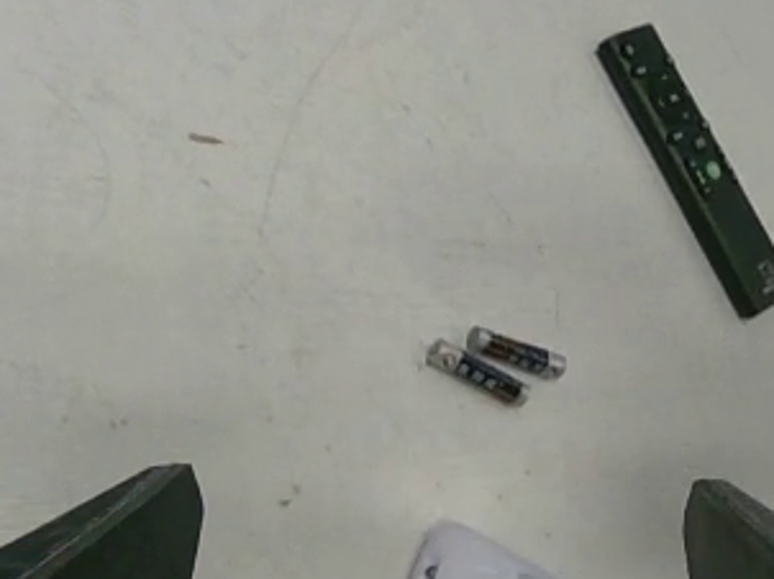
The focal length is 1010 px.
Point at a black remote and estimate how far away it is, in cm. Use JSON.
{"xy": [736, 242], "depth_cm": 48.3}
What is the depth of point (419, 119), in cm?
41.1
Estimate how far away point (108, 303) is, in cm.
32.0
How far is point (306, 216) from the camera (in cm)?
36.9
